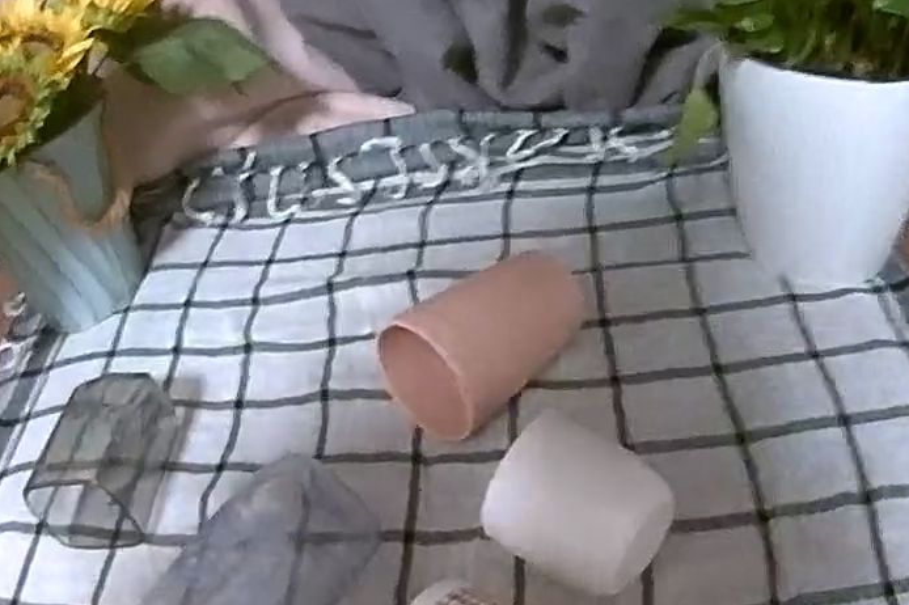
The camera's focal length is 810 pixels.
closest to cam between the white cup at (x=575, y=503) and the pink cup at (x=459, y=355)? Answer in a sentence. Of the pink cup at (x=459, y=355) and the white cup at (x=575, y=503), the one nearer the lens is the white cup.
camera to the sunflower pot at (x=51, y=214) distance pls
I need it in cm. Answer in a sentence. Measured from the camera, the sunflower pot at (x=51, y=214) is 47.7 centimetres away.
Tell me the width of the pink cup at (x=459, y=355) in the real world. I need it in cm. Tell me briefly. The pink cup at (x=459, y=355) has a width of 6.6 centimetres.
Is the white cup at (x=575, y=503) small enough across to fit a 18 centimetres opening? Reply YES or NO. YES
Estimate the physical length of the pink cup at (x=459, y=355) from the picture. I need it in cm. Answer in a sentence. At its longest, the pink cup at (x=459, y=355) measures roughly 12.0 centimetres.
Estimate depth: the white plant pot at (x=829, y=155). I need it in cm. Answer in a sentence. The camera depth at the white plant pot at (x=829, y=155) is 42.4 centimetres.
